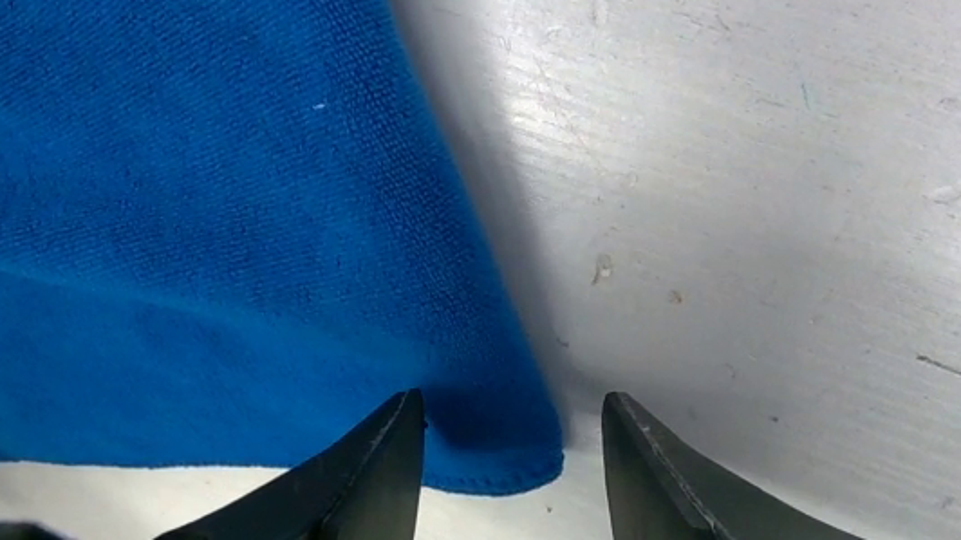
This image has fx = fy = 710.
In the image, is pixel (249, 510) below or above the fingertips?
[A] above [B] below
B
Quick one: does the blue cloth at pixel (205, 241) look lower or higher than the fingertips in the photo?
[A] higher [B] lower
A
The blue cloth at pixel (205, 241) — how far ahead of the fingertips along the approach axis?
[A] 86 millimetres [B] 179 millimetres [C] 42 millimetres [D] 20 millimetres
C
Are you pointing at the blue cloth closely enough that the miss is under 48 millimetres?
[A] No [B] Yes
A
